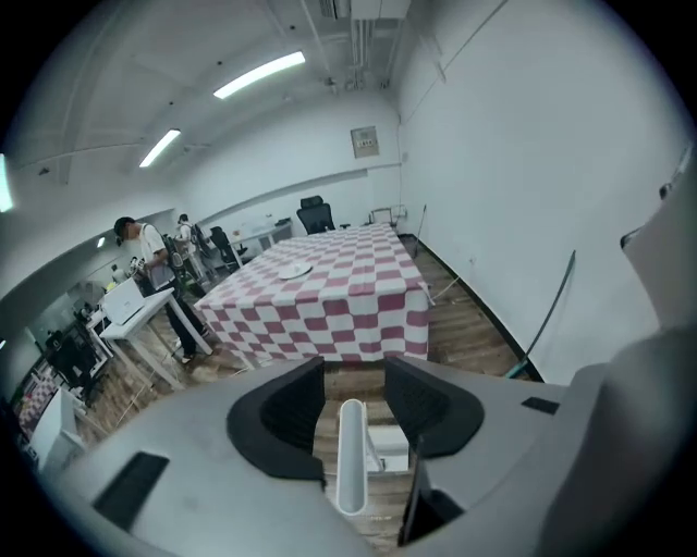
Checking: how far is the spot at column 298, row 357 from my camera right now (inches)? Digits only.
27.2
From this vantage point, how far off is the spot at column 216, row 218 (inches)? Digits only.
127.0
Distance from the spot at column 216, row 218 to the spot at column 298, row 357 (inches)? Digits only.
172.7
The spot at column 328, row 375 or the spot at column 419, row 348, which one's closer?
spot at column 419, row 348
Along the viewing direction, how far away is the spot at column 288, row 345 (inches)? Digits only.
25.7
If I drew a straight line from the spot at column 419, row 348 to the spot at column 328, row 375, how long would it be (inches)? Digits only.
29.0
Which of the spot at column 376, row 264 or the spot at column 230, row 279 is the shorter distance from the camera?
spot at column 376, row 264
